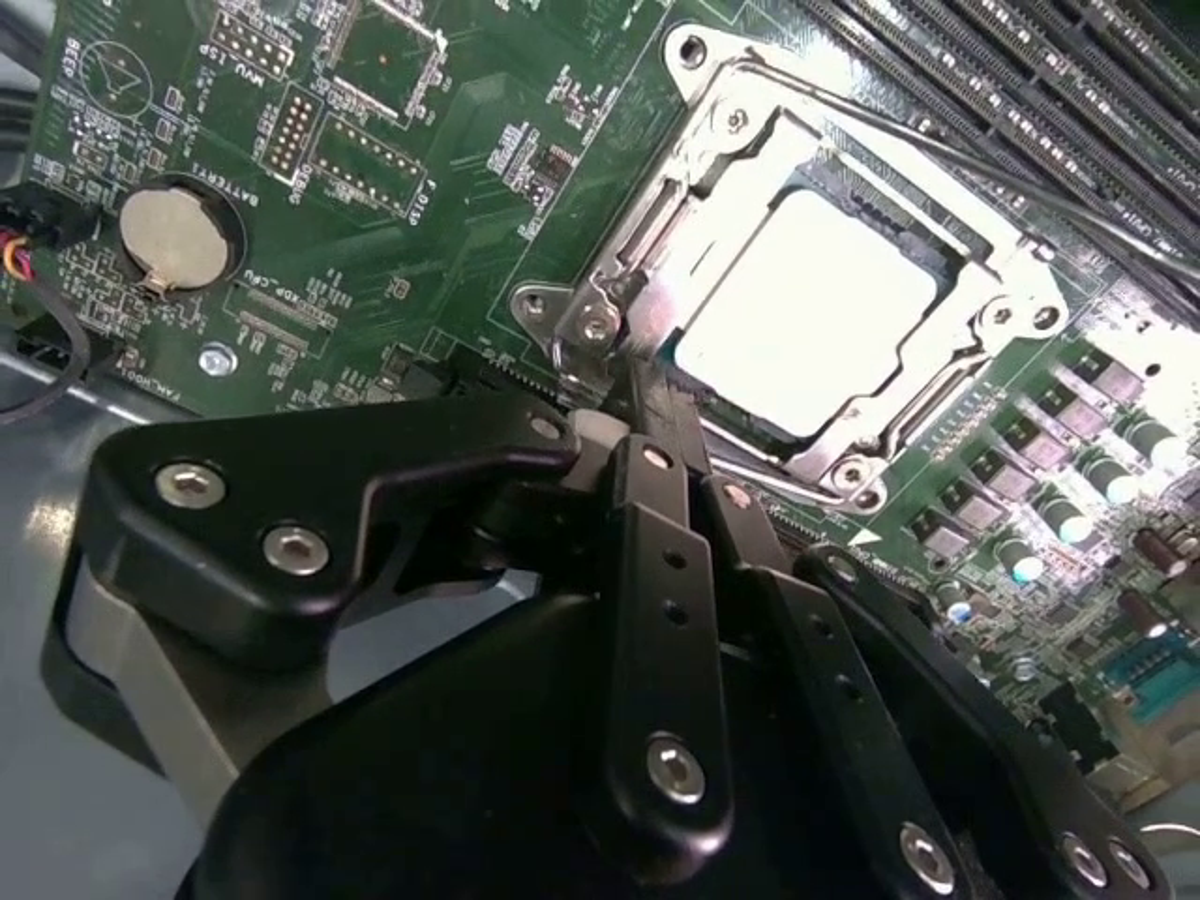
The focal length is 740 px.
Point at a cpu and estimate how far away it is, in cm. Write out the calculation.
Pixel: (810, 302)
Endpoints: (748, 410), (873, 229)
Size in pixels = sqrt((873 - 748)^2 + (410 - 229)^2) = 220 px
Physical size: about 4.4 cm
Depth = focal length * physical size / size in pixels = 740 * 4.4 / 220 = 14.8 cm
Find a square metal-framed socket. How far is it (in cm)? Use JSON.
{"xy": [741, 141], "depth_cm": 13.6}
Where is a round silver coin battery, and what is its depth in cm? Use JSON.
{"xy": [173, 233], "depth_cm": 14.2}
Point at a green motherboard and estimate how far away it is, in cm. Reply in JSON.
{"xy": [405, 205], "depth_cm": 14.6}
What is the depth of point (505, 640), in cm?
7.8
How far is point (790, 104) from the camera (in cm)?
13.4
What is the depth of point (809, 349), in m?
0.16
